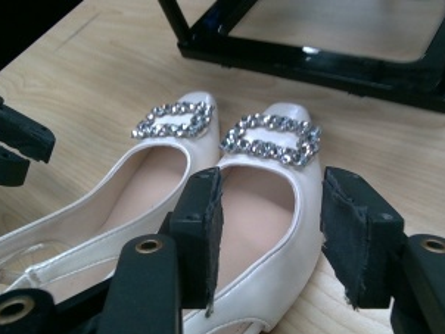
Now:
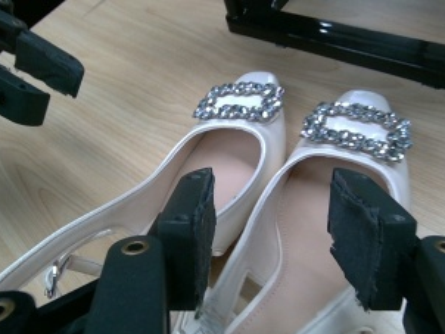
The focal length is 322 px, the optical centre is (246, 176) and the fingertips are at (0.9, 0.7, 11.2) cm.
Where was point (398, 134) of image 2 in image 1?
[308, 141]
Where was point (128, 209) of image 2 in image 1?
[64, 225]
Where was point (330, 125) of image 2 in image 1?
[247, 137]
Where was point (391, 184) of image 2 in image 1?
[295, 187]
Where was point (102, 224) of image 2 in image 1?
[33, 239]
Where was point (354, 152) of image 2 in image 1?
[264, 159]
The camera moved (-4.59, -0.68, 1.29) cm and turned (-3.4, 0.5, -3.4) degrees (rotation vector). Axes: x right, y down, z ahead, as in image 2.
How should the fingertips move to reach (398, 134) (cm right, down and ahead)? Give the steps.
In image 1: (308, 141)
Lens distortion: small
Corrected for the turn = (308, 141) rotated by (3.4, -0.5, 3.4) degrees = (308, 125)
Disparity in x = 308 - 398 = -90 px
Pixels from centre = 308 - 246 = 62 px
Depth = (focal length · move right - pixels from centre · move ahead) / disparity = (322 · (-4.59) - 62 · 1.29) / (-90) = (-1477.98 - 79.98) / (-90) = -1557.96 / (-90) = 17.3 cm
Right of the camera = (x - centre x) · depth / focal length = (398 - 246) · 17.3 / 322 = 8.2 cm
Down from the camera = (y - centre y) · depth / focal length = (134 - 176) · 17.3 / 322 = -2.3 cm
From the fingertips = (right, down, depth) - fingertips = (8.2, -2.3, 17.3) - (0.9, 0.7, 11.2) = (7.3, -3.0, 6.1) cm
If I closed now, would that point be between the fingertips? no
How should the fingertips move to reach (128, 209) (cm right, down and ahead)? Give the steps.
In image 1: (64, 225)
Lens distortion: small
Corrected for the turn = (64, 225) rotated by (3.4, -0.5, 3.4) degrees = (59, 195)
Disparity in x = 59 - 128 = -69 px
Pixels from centre = 59 - 246 = -187 px
Depth = (focal length · move right - pixels from centre · move ahead) / disparity = (322 · (-4.59) - (-187) · 1.29) / (-69) = (-1477.98 - (-241.23)) / (-69) = -1236.75 / (-69) = 17.9 cm
Right of the camera = (x - centre x) · depth / focal length = (128 - 246) · 17.9 / 322 = -6.6 cm
Down from the camera = (y - centre y) · depth / focal length = (209 - 176) · 17.9 / 322 = 1.8 cm
From the fingertips = (right, down, depth) - fingertips = (-6.6, 1.8, 17.9) - (0.9, 0.7, 11.2) = (-7.5, 1.1, 6.7) cm
If I closed now, would that point be between the fingertips? no
